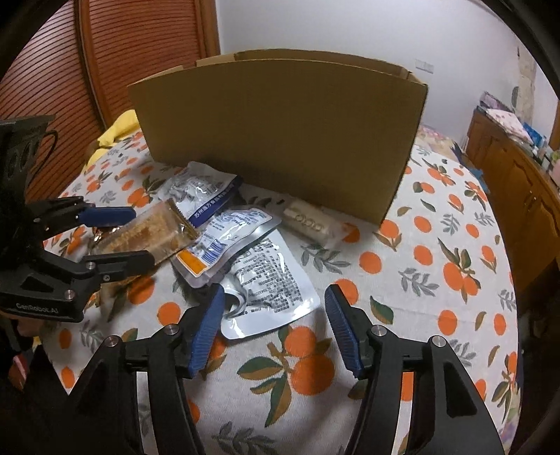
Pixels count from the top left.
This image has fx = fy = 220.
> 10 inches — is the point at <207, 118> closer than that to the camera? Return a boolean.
True
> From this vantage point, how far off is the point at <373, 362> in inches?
2.4
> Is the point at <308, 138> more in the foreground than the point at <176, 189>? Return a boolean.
True
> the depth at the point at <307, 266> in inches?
5.9
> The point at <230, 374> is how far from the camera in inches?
4.1
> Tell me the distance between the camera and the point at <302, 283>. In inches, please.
5.4
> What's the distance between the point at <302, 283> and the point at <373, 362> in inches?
3.1
